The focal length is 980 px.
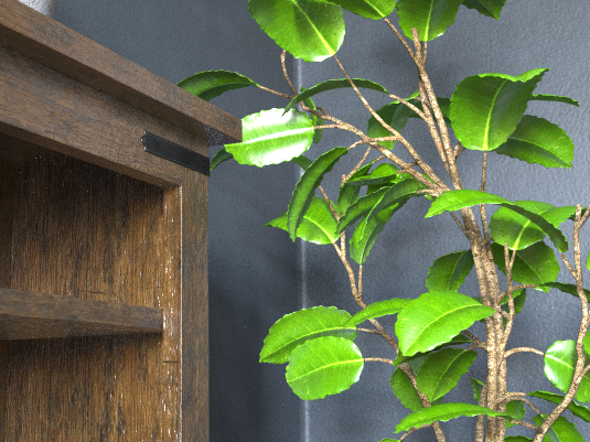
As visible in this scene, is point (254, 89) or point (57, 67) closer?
point (57, 67)

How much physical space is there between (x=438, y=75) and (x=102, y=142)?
1772mm

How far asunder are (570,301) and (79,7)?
1521mm

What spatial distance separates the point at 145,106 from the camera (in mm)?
1435

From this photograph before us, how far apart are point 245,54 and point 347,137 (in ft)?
1.45

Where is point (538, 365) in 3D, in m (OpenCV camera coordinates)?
(0.67, 0.40, 2.70)

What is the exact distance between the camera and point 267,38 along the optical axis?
2955 millimetres

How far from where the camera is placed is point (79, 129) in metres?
1.31

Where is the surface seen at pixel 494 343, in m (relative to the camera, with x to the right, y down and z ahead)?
(0.34, 0.21, 1.67)

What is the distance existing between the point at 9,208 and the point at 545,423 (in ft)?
3.24

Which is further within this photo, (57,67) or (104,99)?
(104,99)

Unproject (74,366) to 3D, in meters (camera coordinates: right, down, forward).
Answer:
(-0.37, 0.24, 1.64)

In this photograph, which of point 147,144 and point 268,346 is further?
point 268,346

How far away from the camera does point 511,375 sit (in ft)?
8.94

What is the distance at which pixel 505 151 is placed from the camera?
1947 mm

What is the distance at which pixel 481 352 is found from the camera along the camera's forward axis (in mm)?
2768

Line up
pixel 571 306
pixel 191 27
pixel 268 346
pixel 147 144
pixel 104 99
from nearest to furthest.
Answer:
pixel 104 99 < pixel 147 144 < pixel 268 346 < pixel 191 27 < pixel 571 306

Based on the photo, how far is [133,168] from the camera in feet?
4.65

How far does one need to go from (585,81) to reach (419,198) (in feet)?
1.89

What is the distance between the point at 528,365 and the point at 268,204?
2.84 feet

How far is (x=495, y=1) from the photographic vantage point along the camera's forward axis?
6.75ft

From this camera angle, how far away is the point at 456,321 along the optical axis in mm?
1504

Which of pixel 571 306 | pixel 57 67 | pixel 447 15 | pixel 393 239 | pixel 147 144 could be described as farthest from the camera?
pixel 393 239
